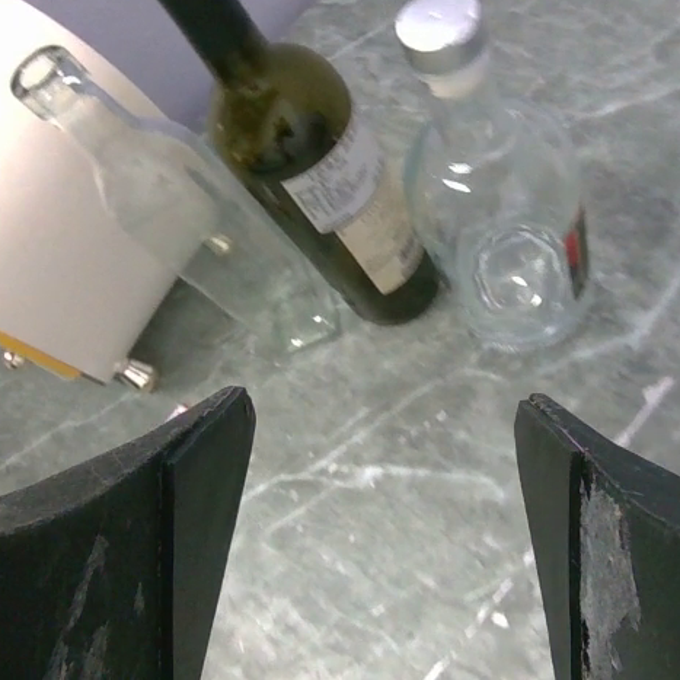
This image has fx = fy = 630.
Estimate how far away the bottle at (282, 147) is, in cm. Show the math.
True size ≈ 6.6 cm
Edges: (236, 173), (354, 109)
Apparent size = √((354 − 236)² + (173 − 109)²) = 134 px
Depth = focal length × true size / apparent size = 630 × 6.6 / 134 = 31.0 cm
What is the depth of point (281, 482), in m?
0.440
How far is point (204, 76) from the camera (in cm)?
63.2
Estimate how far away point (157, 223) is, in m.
0.334
